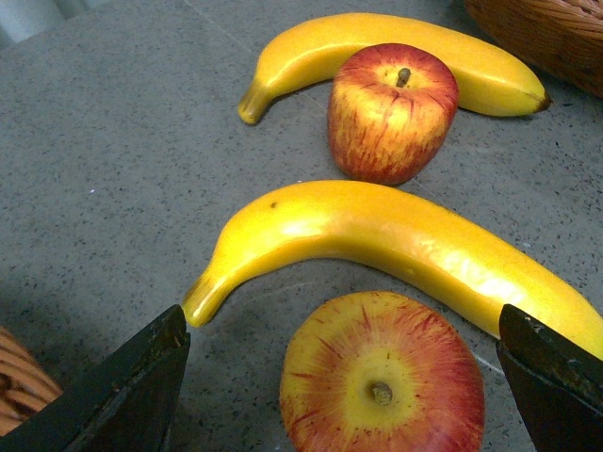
Sideways adjustment for the banana at 497,85? I need it in inches.

right by 4.4 inches

The wicker basket at 556,35 — how much sideways and how much up or down to line up? I need it in inches.

right by 5.8 inches / up by 2.3 inches

In the image from the wrist camera, what shift lines the gripper up on the apple at 382,377? I need it in inches.

right by 0.7 inches / down by 1.3 inches

I need the approach-axis distance from the fingertips to the banana at 497,85. I need it in inches.

about 6.5 inches

